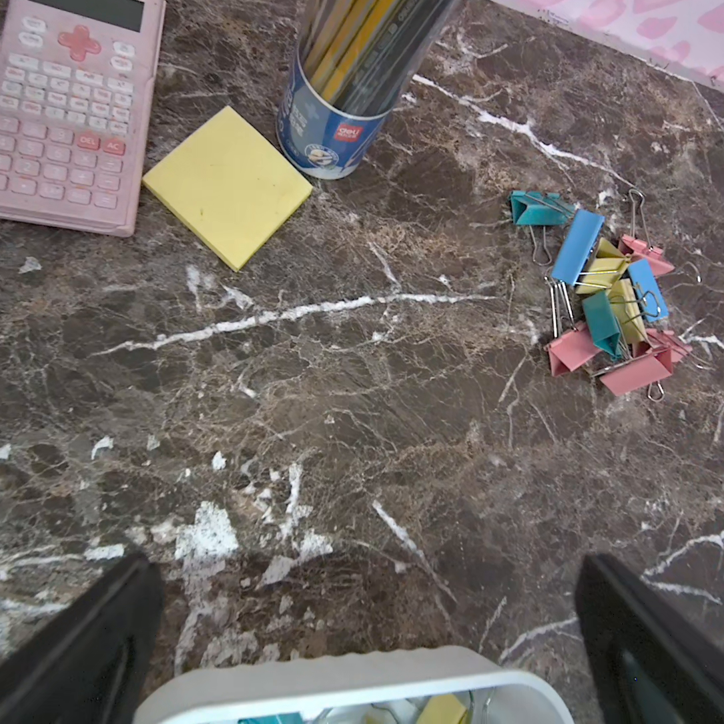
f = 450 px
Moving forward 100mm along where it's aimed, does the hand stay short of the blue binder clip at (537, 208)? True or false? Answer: true
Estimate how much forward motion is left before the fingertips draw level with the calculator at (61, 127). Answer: 211mm
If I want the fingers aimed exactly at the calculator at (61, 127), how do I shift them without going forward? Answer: left 174mm, then up 65mm
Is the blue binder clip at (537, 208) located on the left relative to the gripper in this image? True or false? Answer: false
